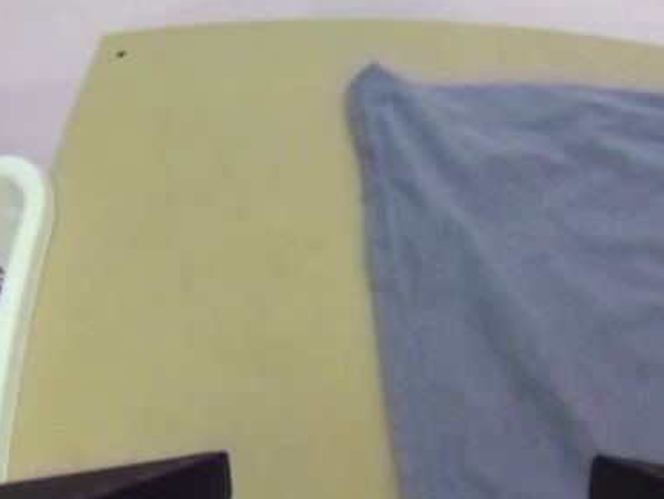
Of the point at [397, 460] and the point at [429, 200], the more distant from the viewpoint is the point at [429, 200].
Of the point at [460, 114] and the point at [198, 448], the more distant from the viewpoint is the point at [460, 114].
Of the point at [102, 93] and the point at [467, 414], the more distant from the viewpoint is the point at [102, 93].
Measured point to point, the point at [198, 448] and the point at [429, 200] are 0.187 m apart.
